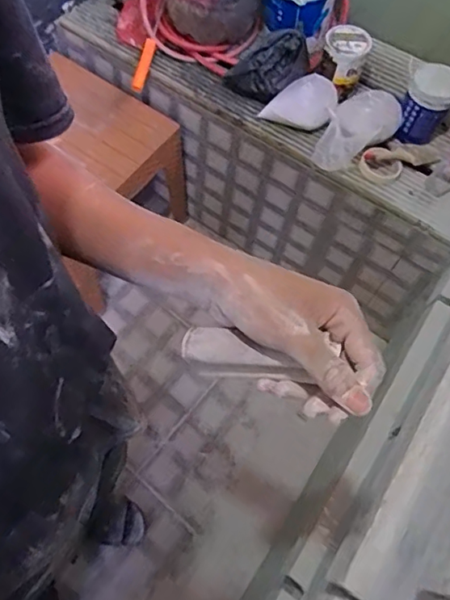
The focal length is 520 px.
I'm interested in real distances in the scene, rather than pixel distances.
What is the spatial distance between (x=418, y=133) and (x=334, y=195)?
0.850ft

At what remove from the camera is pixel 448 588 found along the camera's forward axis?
38.1cm

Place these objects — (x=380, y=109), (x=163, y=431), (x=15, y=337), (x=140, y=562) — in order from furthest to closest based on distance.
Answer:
(x=163, y=431)
(x=140, y=562)
(x=380, y=109)
(x=15, y=337)

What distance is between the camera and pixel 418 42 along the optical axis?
4.492ft

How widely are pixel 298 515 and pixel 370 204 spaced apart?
767 millimetres

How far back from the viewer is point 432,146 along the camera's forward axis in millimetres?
1206

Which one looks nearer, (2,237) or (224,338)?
(2,237)

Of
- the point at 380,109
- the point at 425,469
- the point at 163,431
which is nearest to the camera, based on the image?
the point at 425,469

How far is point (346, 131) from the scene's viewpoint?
116.9 centimetres

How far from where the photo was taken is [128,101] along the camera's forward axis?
1302 millimetres

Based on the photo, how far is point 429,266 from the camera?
1225mm

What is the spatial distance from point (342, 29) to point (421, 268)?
0.59 m

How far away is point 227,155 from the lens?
1.32m

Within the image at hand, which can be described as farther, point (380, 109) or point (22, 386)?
point (380, 109)

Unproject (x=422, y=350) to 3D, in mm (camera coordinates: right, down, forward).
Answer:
(391, 94, 1062)

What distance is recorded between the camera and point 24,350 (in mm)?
312

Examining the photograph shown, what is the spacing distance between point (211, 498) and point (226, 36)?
115.7 cm

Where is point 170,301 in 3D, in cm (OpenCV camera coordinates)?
(-16.6, -0.1, 156.6)

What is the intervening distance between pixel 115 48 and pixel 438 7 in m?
0.83

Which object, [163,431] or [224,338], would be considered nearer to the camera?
[224,338]

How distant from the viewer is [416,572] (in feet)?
1.73

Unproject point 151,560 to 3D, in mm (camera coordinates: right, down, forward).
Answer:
(-178, 617, 1305)

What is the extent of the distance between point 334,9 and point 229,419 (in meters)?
1.10
